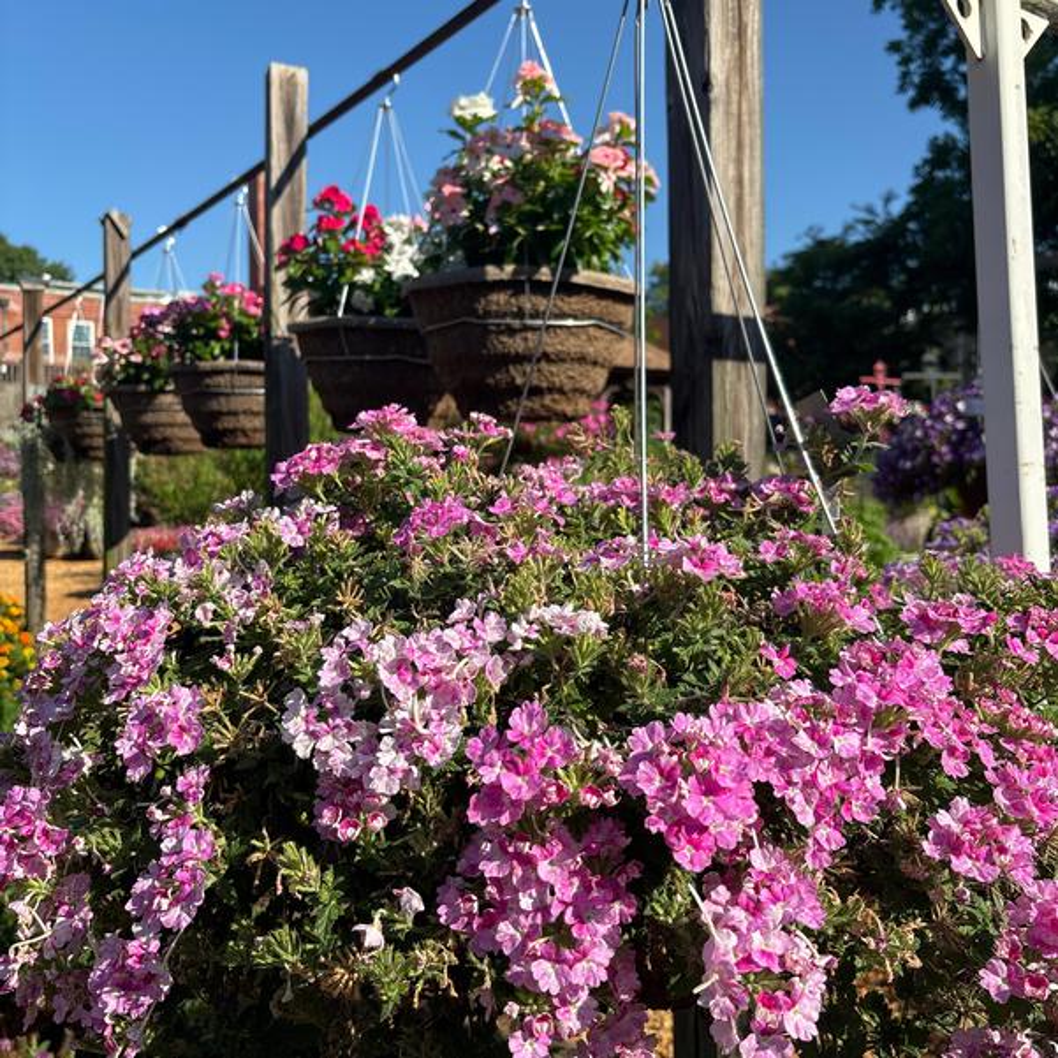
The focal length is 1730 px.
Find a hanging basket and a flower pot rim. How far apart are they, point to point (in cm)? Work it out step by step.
Hanging basket: at (511, 337), depth ≈ 241.3 cm
Flower pot rim: at (521, 275), depth ≈ 241.6 cm
Offset across the image ≈ 8.8 cm
Depth offset = 241.6 − 241.3 = 0.3 cm
Distance = √(offset across the image² + depth offset²) = √(8.8² + 0.3²) = 8.8 cm
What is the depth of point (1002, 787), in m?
1.60
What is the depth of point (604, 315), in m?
2.44
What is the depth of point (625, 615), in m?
1.68
